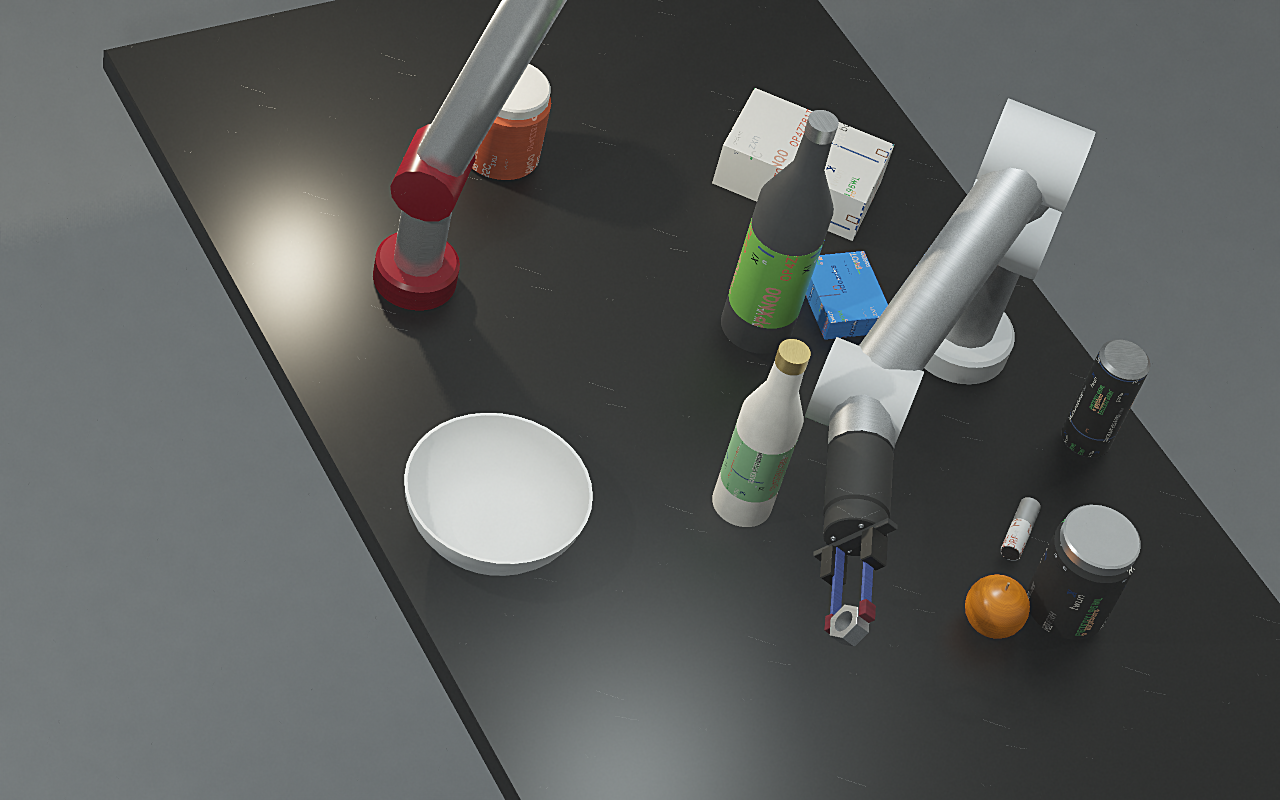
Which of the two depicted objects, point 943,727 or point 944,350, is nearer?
point 943,727

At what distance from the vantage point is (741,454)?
2535 millimetres

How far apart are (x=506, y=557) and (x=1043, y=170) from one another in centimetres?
63.6

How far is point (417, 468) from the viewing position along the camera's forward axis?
2519mm

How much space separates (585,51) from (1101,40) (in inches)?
66.61

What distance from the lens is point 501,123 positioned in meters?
2.779

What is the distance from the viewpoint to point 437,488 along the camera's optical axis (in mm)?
2547

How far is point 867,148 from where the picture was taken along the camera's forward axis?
9.496 feet

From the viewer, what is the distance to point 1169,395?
13.001ft

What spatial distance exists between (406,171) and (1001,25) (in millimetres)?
2081

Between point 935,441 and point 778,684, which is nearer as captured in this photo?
point 778,684

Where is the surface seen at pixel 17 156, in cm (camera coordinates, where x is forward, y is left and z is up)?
(384.7, 89.9, 35.2)

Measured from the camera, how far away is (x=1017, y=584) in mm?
2555

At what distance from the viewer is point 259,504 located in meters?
3.531

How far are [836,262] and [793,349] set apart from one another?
0.387 metres

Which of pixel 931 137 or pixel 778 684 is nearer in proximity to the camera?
pixel 778 684

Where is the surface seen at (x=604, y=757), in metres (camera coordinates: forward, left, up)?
(2.408, 0.032, -0.323)
